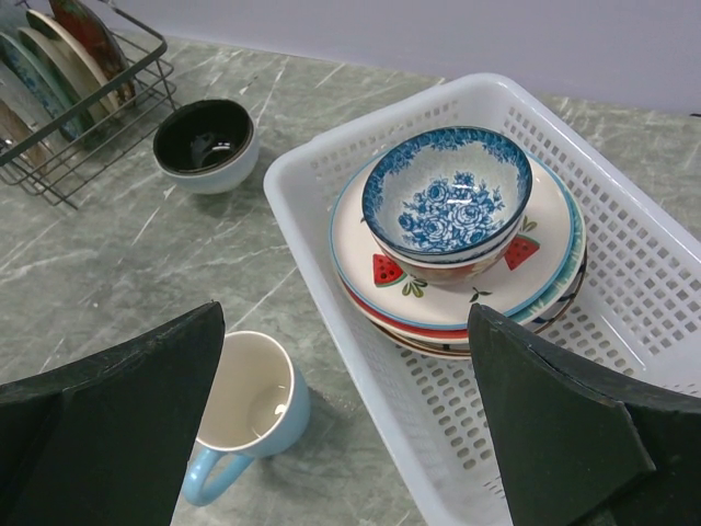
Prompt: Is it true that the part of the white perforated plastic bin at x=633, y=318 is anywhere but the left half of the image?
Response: yes

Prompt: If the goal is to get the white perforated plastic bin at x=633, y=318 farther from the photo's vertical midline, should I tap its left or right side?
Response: left

